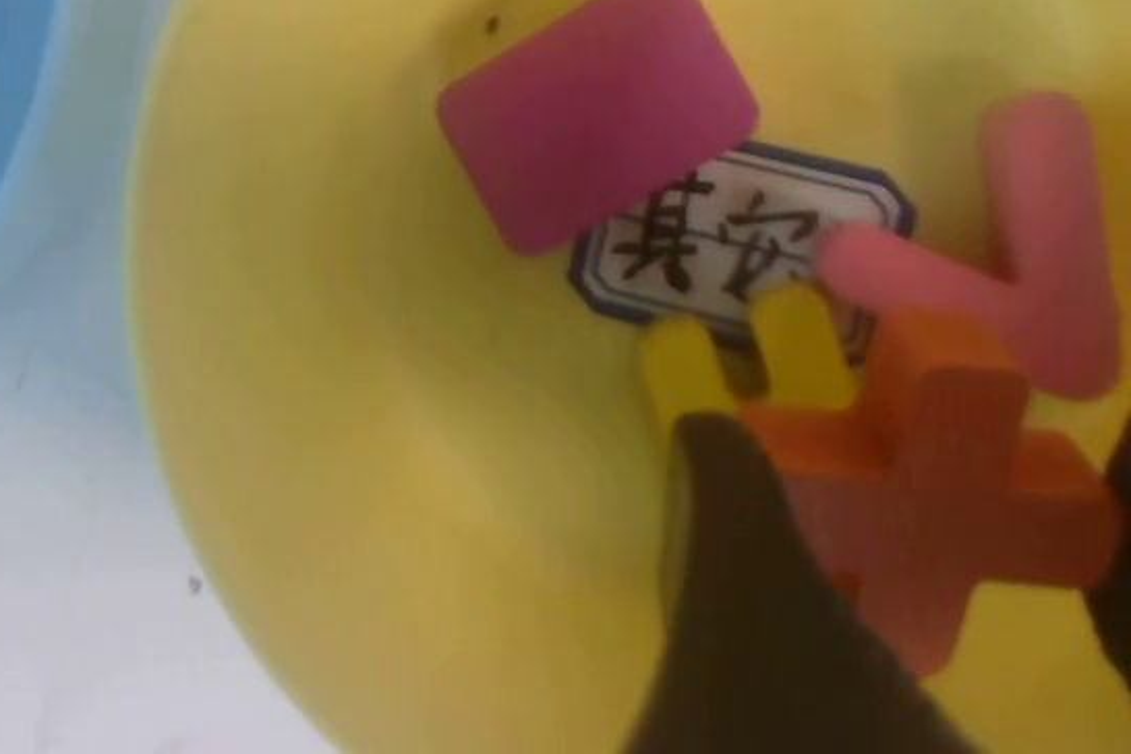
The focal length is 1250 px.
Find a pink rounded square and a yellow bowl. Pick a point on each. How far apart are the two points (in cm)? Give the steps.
Pink rounded square: at (597, 104), depth ~ 14.5 cm
Yellow bowl: at (326, 384), depth ~ 14.8 cm
Gap across the image ~ 4.6 cm
Depth gap = 14.8 - 14.5 = 0.3 cm
Distance = sqrt(gap across the image**2 + depth gap**2) = sqrt(4.6**2 + 0.3**2) = 4.6 cm
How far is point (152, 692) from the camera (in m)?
0.17
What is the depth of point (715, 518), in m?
0.09
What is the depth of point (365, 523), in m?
0.15
